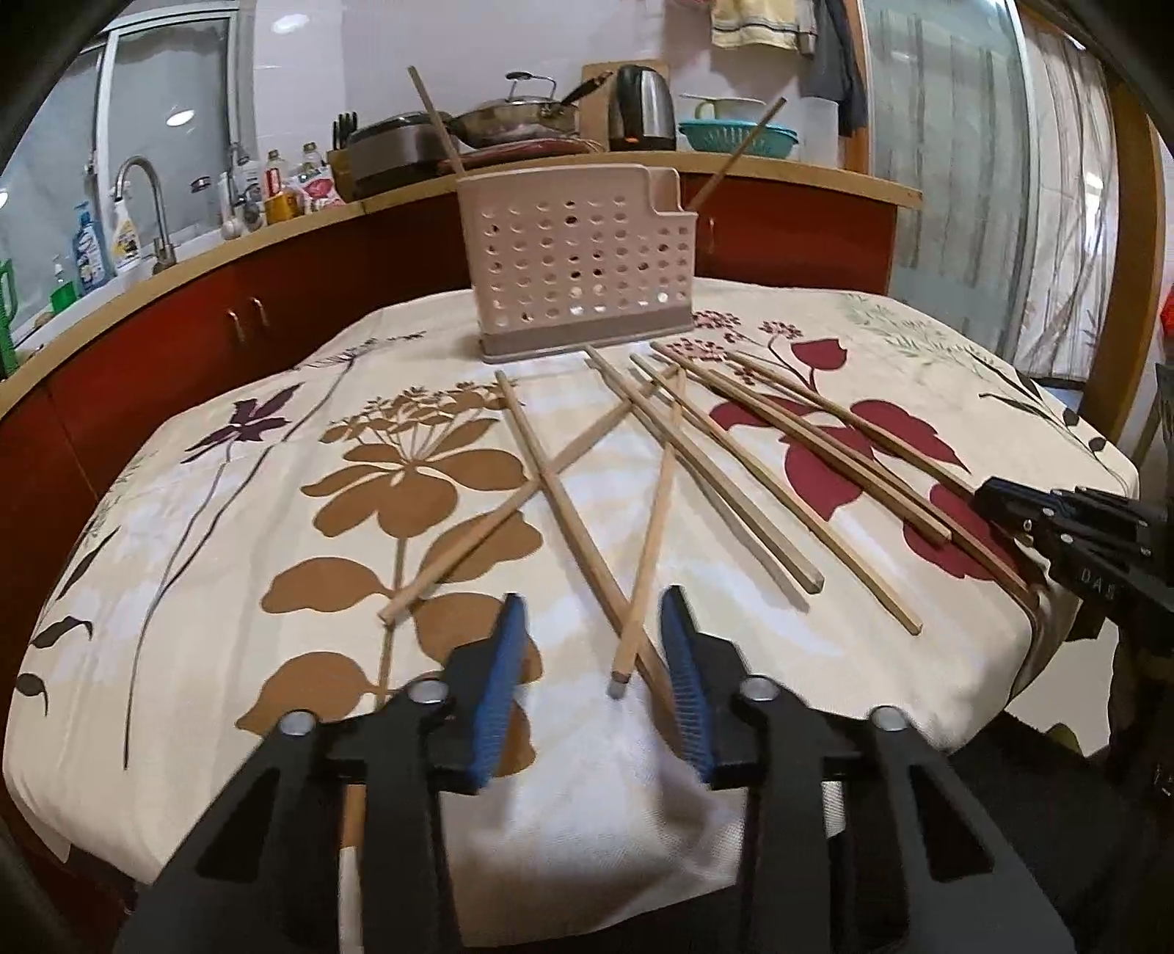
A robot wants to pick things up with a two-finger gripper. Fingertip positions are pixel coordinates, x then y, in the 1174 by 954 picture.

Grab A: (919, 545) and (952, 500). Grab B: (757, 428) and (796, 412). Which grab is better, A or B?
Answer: B

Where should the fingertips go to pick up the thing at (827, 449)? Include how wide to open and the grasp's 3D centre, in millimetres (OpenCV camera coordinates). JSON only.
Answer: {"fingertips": [[742, 432], [803, 407]], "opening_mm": 59, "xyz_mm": [110, -45, 248]}

